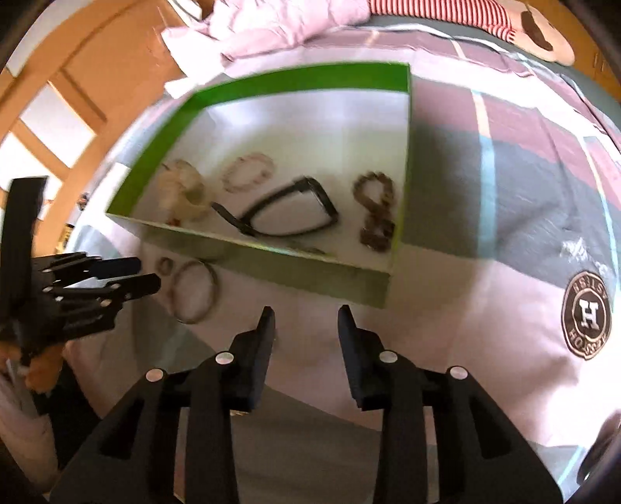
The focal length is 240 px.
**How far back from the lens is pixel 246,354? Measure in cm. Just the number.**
8.3

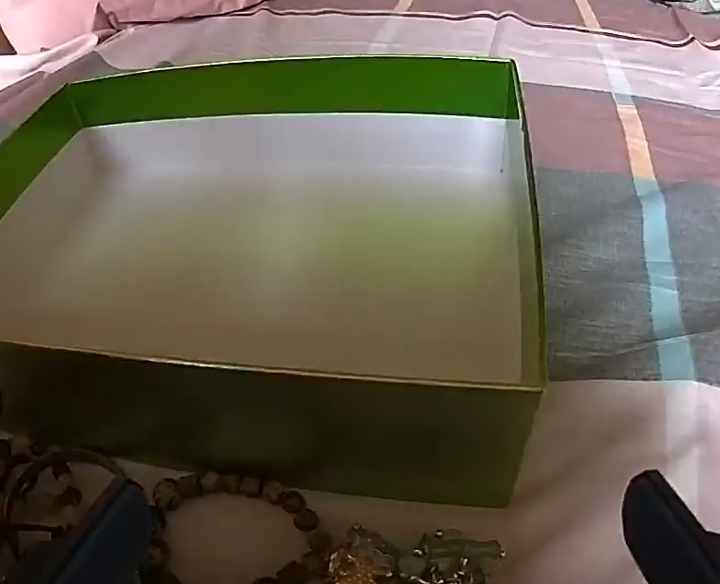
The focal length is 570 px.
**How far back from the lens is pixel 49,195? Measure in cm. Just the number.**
30.9

